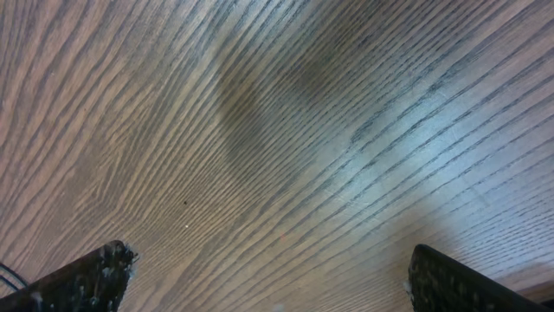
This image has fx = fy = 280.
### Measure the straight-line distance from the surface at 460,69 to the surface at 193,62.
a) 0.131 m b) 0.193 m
a)

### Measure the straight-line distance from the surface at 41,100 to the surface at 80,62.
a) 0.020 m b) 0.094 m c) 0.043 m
c)

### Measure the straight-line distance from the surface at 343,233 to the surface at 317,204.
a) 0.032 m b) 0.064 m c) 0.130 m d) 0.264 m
a)

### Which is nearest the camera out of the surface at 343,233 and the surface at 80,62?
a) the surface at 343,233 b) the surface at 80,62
b)

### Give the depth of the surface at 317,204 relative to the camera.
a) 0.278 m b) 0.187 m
b)

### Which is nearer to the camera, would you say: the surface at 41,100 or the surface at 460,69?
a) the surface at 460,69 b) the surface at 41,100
a)

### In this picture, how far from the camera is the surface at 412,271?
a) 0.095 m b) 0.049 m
a)

